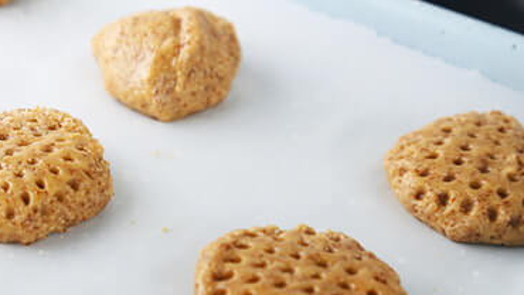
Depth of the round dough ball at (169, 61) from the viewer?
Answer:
Around 42.7 cm
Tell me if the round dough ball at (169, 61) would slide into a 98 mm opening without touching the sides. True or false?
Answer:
True
